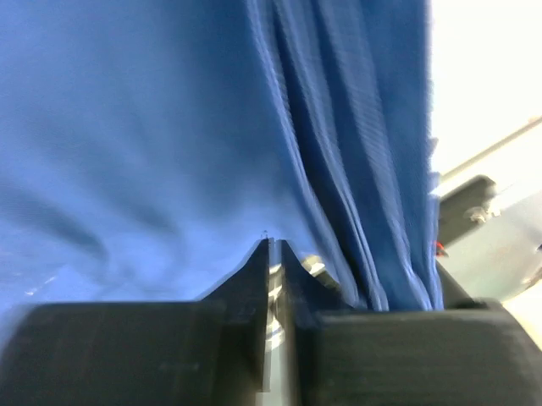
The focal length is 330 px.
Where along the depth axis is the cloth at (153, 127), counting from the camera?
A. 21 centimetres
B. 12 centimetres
B
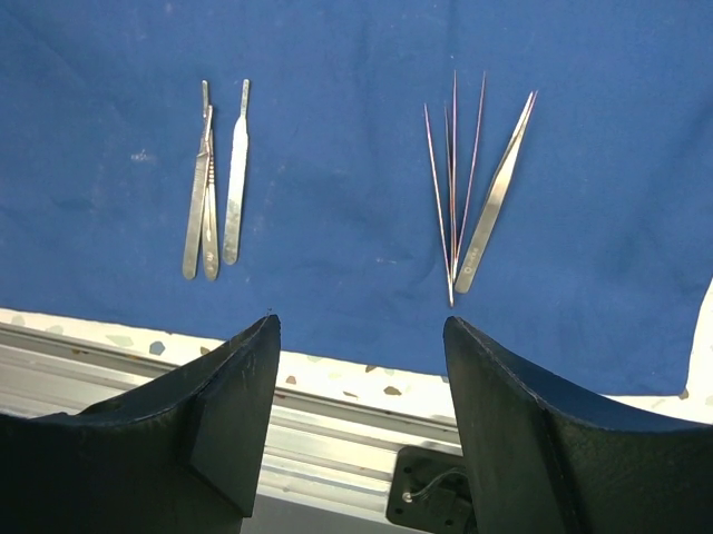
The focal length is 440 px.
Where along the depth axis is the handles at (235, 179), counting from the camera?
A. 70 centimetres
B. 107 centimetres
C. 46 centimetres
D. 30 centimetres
D
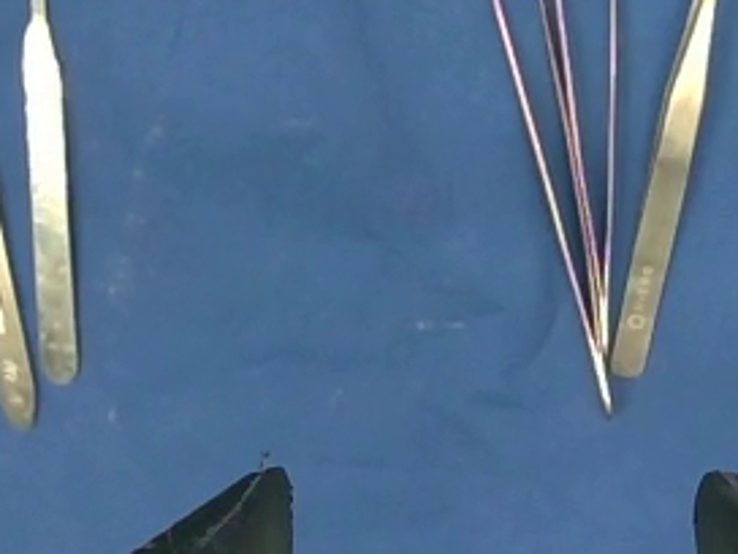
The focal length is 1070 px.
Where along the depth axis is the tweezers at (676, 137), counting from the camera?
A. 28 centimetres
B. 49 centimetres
A
